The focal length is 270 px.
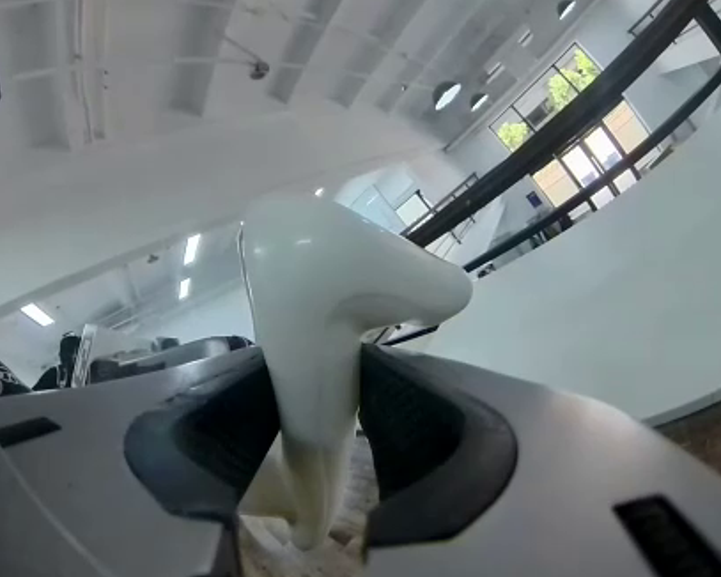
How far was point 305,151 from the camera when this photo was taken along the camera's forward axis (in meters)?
4.00

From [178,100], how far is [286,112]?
6.355 feet

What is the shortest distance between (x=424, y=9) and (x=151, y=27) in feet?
15.31

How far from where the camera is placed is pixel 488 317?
0.73 meters

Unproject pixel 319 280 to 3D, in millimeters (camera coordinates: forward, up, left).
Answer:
(95, 3, 14)

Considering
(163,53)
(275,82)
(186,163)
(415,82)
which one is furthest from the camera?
(415,82)

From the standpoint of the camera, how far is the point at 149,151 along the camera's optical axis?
2336 mm

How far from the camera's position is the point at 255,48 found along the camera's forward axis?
2441mm

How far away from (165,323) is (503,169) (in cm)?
808.7

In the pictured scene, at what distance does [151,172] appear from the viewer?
2.37m

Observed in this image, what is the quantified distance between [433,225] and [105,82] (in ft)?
10.08

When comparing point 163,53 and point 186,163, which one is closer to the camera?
point 163,53

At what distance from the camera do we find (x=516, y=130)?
20.282 ft

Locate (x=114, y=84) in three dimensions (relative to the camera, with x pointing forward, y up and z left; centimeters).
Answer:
(151.2, 195.2, 250.0)

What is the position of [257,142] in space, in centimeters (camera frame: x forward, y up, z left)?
(339.8, 214.8, 152.5)

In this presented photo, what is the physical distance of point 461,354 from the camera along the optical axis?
2.180 feet

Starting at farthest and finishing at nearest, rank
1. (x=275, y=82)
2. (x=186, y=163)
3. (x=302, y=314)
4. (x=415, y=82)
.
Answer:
1. (x=415, y=82)
2. (x=275, y=82)
3. (x=186, y=163)
4. (x=302, y=314)

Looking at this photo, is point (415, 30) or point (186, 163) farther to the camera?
point (415, 30)

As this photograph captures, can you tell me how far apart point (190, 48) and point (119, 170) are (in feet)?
5.42

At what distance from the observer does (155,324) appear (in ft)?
20.25

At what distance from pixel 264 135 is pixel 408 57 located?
3600 millimetres

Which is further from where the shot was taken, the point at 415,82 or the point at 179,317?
the point at 179,317

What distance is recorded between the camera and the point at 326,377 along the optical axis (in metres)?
0.11
